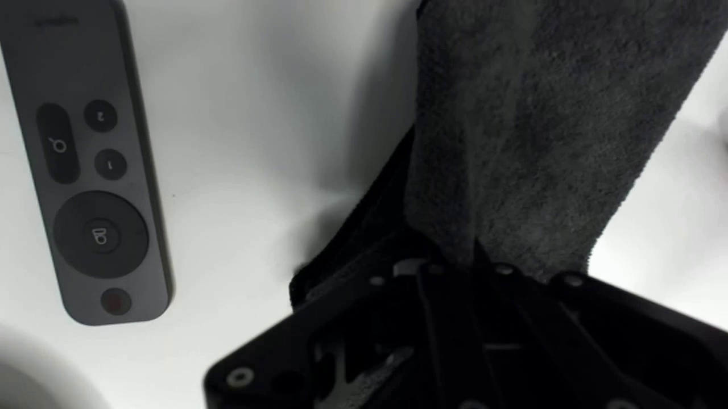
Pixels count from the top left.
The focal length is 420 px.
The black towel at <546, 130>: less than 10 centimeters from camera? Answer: no
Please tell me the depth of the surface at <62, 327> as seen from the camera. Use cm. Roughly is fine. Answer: 19
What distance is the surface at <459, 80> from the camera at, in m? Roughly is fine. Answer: 0.14
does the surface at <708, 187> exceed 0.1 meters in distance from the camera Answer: yes
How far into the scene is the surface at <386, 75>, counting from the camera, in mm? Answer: 180
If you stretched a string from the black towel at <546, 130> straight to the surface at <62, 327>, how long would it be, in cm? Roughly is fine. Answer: 23
